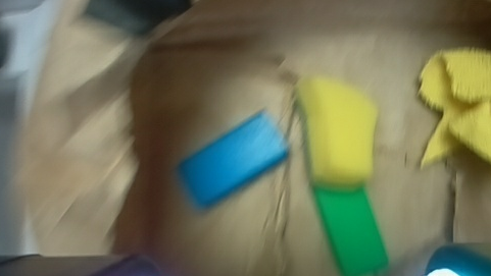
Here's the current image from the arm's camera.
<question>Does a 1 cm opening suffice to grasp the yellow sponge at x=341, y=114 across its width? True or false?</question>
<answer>False</answer>
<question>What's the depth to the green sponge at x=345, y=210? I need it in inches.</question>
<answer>7.5</answer>
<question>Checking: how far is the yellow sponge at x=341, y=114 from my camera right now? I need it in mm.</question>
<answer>173</answer>
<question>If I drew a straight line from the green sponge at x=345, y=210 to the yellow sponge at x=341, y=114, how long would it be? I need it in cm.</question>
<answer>5.5</answer>
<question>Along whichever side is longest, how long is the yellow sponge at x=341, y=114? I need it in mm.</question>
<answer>57</answer>
